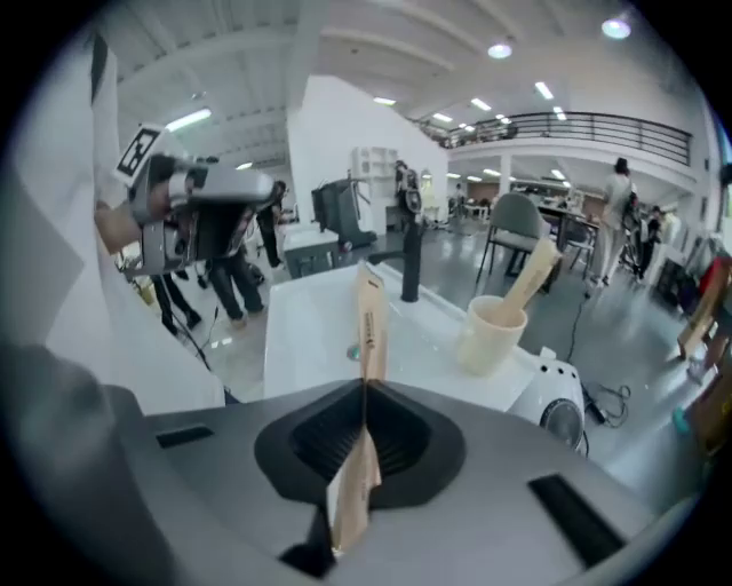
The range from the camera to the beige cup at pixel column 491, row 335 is 19.2 centimeters.
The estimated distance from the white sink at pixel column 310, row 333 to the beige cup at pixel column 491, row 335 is 32.8 centimeters.
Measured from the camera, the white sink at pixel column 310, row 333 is 35.3 centimeters away.
